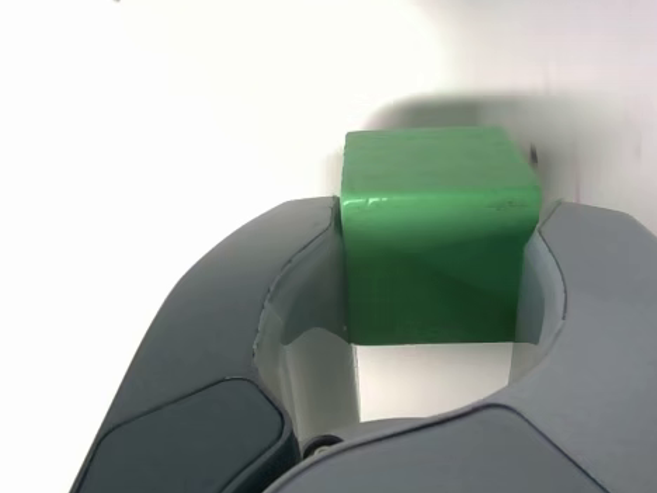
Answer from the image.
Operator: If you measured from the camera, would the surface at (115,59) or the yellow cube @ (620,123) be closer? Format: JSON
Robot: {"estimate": null}
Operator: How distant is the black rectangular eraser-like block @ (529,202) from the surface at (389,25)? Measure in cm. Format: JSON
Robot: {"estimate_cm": null}
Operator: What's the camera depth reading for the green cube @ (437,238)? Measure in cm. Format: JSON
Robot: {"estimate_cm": 10.4}
